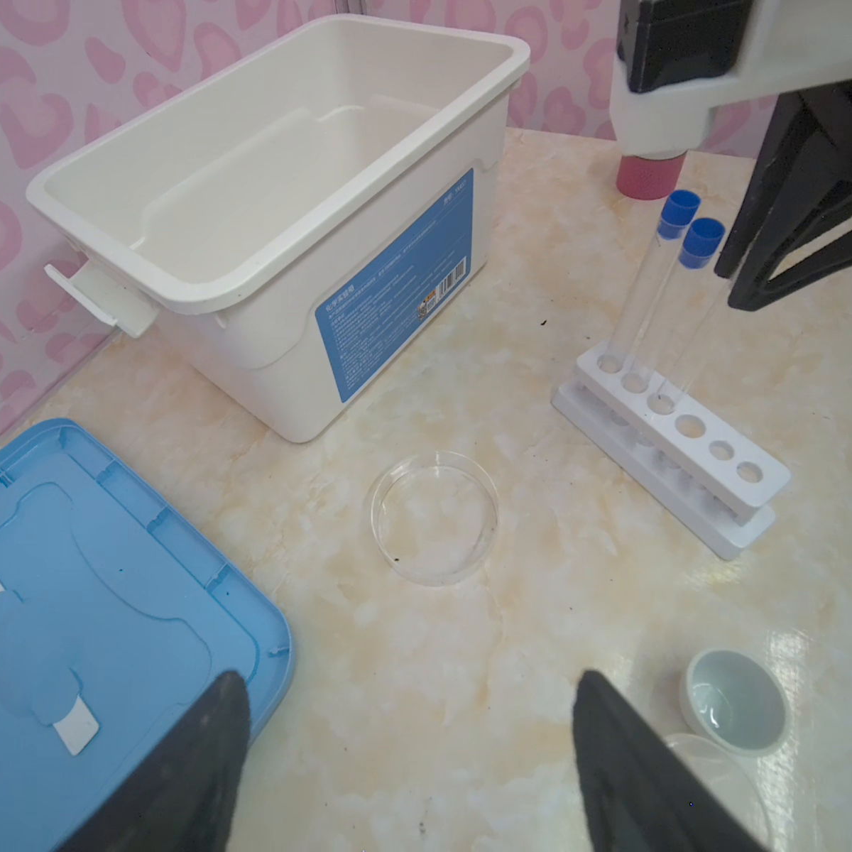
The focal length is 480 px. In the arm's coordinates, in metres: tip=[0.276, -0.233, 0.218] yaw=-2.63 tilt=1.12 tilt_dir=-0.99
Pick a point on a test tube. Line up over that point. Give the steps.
Test tube: pixel (681, 205)
Going straight down, the gripper lands at: (452, 771)
Gap right in the image: about 0.137 m
Gap up in the image: about 0.210 m
Image right, in the arm's axes = (cos(yaw), sin(yaw)) = (cos(-2.63), sin(-2.63)) = (-0.872, -0.490)
Image up, in the arm's axes = (-sin(yaw), cos(yaw)) = (0.490, -0.872)
Move = gap right * image right + gap up * image up = 0.137 * (-0.872, -0.490) + 0.210 * (0.490, -0.872) = (-0.017, -0.250) m
Target = tip + move = (0.276, -0.233) + (-0.017, -0.250) = (0.259, -0.483) m
Distance to move = sqrt((-0.017)^2 + (-0.250)^2) = 0.251 m
Already lined up (within 0.02 m)? 0.251 >= 0.02, so no
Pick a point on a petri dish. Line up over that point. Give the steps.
Petri dish: pixel (434, 501)
Going straight down, the gripper lands at: (452, 771)
Gap right in the image: about -0.003 m
Gap up in the image: about 0.154 m
Image right, in the arm's axes = (cos(yaw), sin(yaw)) = (cos(-2.63), sin(-2.63)) = (-0.872, -0.490)
Image up, in the arm's axes = (-sin(yaw), cos(yaw)) = (0.490, -0.872)
Move = gap right * image right + gap up * image up = -0.003 * (-0.872, -0.490) + 0.154 * (0.490, -0.872) = (0.078, -0.133) m
Target = tip + move = (0.276, -0.233) + (0.078, -0.133) = (0.354, -0.366) m
Distance to move = sqrt(0.078^2 + (-0.133)^2) = 0.154 m
Already lined up (within 0.02 m)? 0.154 >= 0.02, so no
